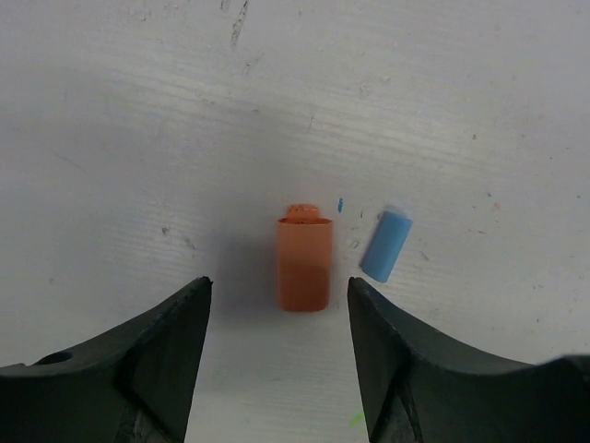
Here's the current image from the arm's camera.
> Find the depth of the surface at (74, 250). Give it in cm. Digits only.
15.5
> The surface at (430, 45): less than 33 cm from camera? (Y/N)
Y
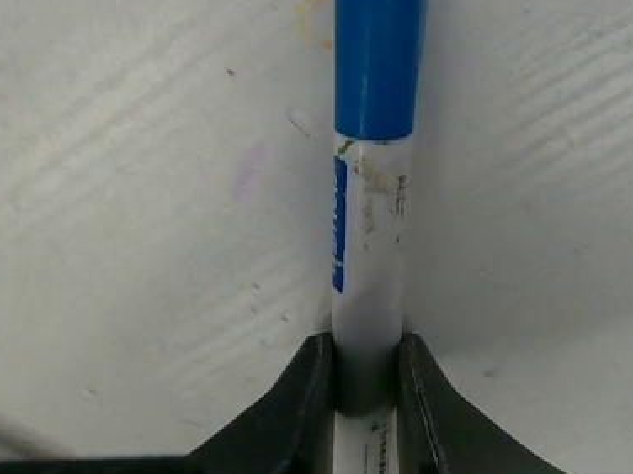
> Find the depth of the surface at (63, 24). Give it in cm. Digits only.
13.3
> The surface at (369, 226): less than 17 cm from camera? (Y/N)
Y
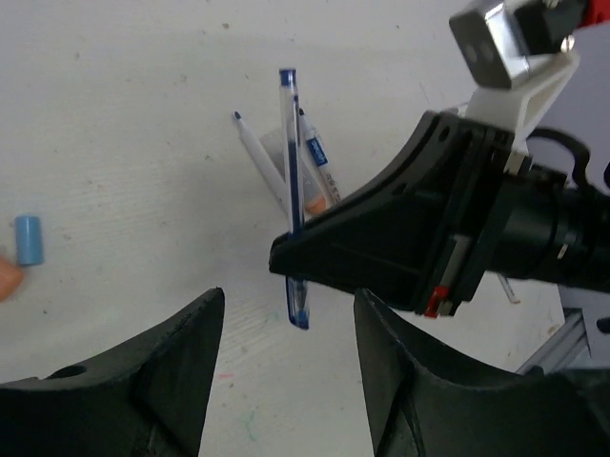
> Find the depth of the surface at (61, 206). Give it in cm. Digits only.
24.6
> The surface at (225, 231): less than 20 cm from camera? (Y/N)
N
